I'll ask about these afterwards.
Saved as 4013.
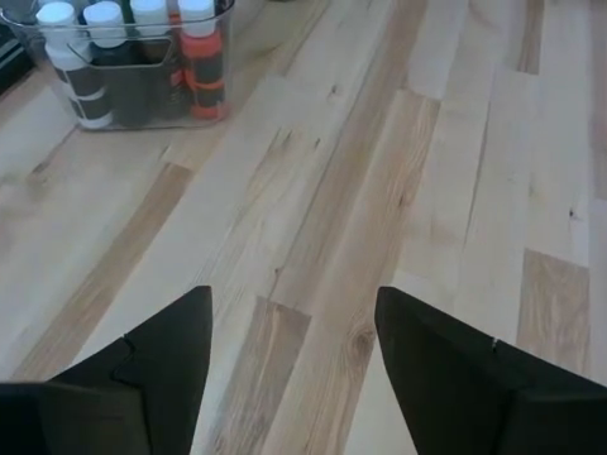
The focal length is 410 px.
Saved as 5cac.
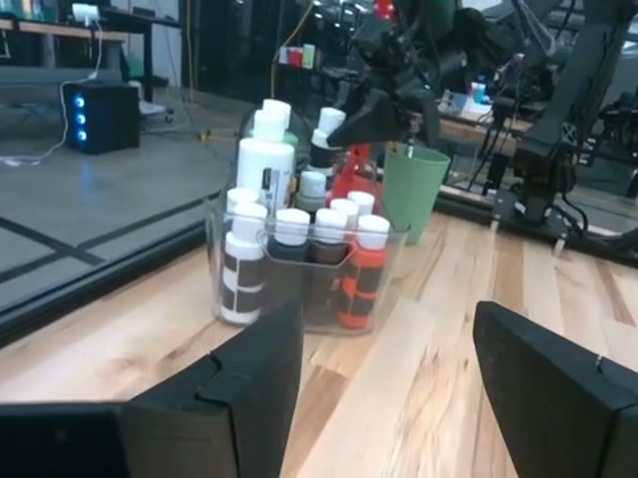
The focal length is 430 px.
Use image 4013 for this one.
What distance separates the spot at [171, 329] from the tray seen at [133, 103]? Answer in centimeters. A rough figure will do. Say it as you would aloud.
Thirty-one centimetres

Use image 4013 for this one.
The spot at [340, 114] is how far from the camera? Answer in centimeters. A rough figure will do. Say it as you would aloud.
Thirty-nine centimetres

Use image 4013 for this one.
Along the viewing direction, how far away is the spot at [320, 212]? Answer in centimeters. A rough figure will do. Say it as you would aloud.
Thirty-three centimetres

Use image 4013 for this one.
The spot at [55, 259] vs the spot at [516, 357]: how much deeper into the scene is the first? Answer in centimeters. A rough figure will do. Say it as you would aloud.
Twenty-one centimetres

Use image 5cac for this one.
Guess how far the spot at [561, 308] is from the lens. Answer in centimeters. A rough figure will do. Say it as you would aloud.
Forty-eight centimetres

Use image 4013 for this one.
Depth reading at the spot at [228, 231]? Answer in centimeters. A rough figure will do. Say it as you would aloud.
Thirty-one centimetres

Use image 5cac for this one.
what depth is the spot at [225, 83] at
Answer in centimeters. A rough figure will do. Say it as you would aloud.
Four hundred seventy-two centimetres

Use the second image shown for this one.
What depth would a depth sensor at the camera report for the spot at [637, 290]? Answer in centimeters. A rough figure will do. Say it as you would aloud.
Fifty-five centimetres

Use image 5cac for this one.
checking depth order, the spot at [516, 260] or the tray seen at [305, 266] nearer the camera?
The tray seen at [305, 266]

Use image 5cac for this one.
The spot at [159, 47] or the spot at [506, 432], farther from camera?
The spot at [159, 47]

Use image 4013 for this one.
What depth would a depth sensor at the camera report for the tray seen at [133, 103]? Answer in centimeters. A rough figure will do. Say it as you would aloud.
Thirty-four centimetres

